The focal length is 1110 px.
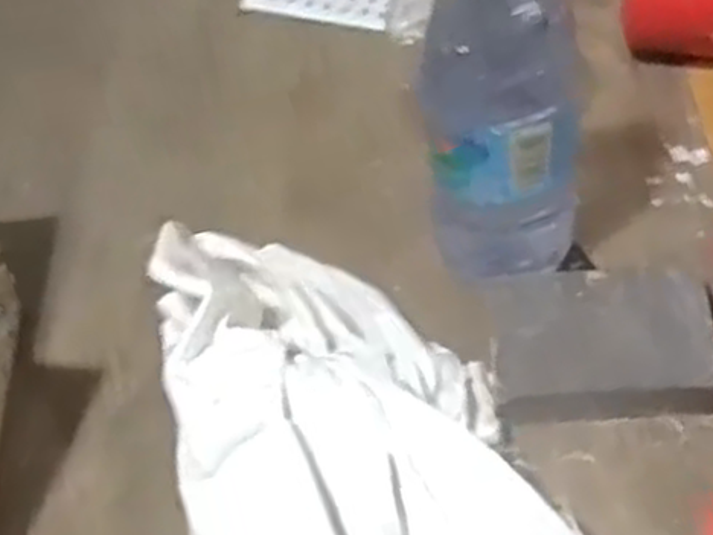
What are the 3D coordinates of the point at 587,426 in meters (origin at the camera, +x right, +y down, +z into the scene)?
(0.101, 0.070, 0.478)

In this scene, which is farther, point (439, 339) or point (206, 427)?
point (439, 339)

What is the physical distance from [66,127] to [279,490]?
281 millimetres

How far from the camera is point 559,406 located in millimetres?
478

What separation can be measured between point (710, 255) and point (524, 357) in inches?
4.22

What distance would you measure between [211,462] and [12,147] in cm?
25.6

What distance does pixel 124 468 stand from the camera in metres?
0.488

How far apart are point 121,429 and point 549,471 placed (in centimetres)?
18.8

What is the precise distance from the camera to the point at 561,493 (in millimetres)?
461

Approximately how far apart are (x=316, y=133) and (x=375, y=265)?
0.371 feet

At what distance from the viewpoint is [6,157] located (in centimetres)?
61.0

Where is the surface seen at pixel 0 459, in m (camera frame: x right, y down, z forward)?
(-0.151, 0.082, 0.500)

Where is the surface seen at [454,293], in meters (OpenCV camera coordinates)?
(0.048, 0.013, 0.541)

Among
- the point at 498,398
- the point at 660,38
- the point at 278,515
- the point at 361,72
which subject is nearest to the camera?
the point at 278,515

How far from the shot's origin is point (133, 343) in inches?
21.30

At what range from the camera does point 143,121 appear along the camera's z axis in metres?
0.633

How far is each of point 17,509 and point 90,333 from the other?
0.094 meters

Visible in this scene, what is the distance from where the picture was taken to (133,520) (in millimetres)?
469

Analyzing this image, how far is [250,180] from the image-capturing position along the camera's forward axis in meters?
0.613

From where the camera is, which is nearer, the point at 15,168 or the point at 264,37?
the point at 15,168

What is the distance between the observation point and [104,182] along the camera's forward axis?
1.967 ft

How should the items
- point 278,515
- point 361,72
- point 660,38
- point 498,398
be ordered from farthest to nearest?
1. point 361,72
2. point 660,38
3. point 498,398
4. point 278,515

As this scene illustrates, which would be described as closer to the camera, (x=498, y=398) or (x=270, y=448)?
(x=270, y=448)
